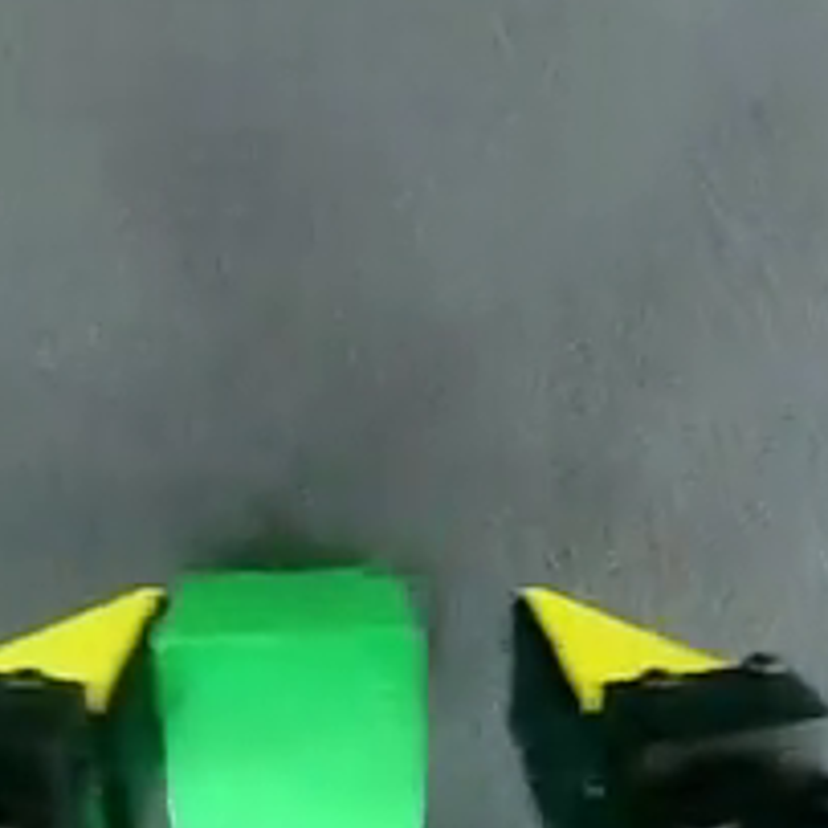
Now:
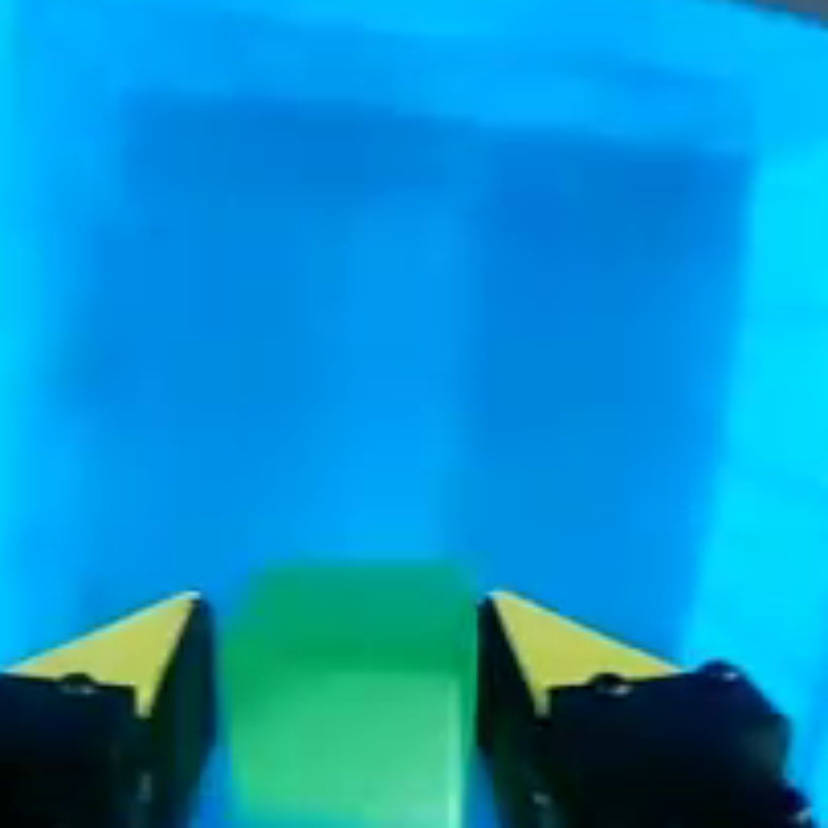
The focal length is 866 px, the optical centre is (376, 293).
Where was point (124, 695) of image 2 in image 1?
on the gripper
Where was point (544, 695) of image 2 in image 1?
on the gripper
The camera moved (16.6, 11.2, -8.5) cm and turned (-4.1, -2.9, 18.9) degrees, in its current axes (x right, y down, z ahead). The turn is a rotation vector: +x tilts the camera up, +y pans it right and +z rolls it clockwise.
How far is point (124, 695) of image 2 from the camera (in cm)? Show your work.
In image 1: it moves with the camera, so can't triangulate
Depth by eye ≈ 8.6 cm
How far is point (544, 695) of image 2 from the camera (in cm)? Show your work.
In image 1: it moves with the camera, so can't triangulate
Depth by eye ≈ 8.7 cm
